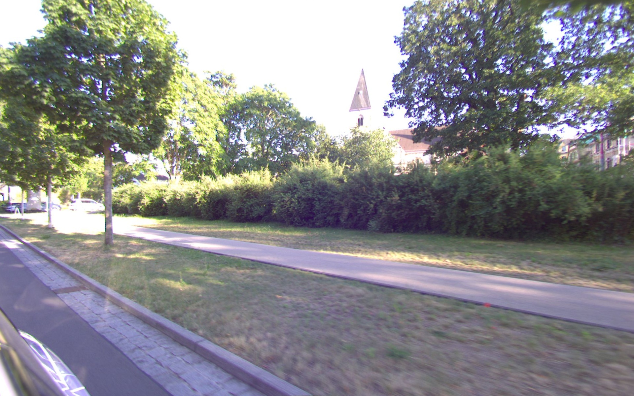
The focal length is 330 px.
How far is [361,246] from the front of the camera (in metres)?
8.77

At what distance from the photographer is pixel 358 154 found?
167 feet

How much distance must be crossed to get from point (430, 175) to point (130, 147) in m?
8.83

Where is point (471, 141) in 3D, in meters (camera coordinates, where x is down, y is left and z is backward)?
(-4.98, -14.74, -30.52)

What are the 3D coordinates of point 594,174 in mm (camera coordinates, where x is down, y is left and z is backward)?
(-492, -6345, -7412)

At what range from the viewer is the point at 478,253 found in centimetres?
709

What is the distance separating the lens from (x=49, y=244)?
37.8 feet

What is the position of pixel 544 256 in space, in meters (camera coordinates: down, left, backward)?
(1.15, -4.54, -6.46)

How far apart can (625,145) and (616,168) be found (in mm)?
66236

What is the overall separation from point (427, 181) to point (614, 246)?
13.9 ft

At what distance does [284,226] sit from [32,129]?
1213cm

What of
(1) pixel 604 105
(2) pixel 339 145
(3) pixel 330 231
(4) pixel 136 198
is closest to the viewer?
(3) pixel 330 231

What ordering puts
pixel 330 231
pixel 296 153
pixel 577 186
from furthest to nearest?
pixel 296 153, pixel 330 231, pixel 577 186

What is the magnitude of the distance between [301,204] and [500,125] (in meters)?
26.9

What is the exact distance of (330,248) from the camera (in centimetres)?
885

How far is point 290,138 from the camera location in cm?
6766

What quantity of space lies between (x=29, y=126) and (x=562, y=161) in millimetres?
19784

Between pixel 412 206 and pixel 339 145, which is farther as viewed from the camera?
pixel 339 145

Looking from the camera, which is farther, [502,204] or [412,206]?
[412,206]

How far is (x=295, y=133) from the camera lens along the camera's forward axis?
62255 millimetres

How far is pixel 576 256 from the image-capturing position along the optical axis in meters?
6.30

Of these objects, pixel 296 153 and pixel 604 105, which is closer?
pixel 604 105

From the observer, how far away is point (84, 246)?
10.4 m
